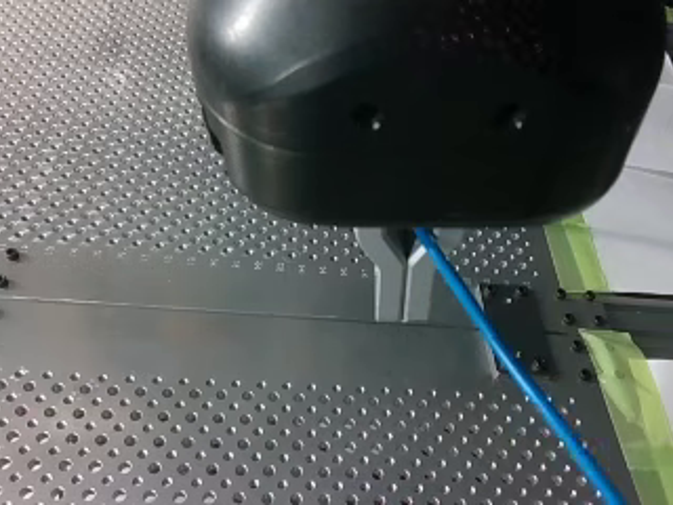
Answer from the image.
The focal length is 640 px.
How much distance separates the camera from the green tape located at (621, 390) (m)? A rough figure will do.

0.55

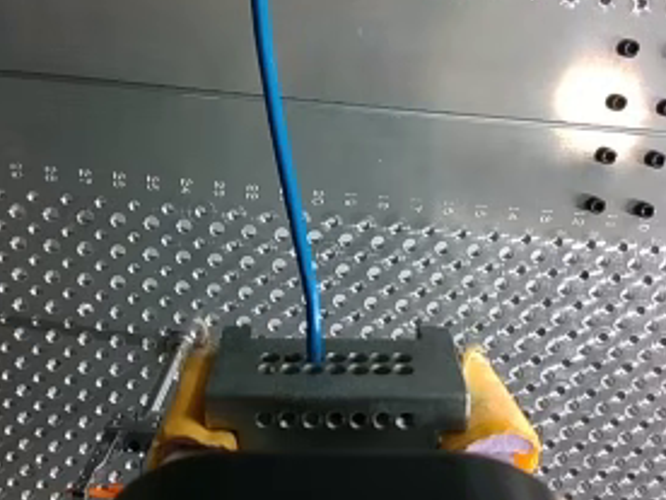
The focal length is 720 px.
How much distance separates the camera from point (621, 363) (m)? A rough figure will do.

0.47

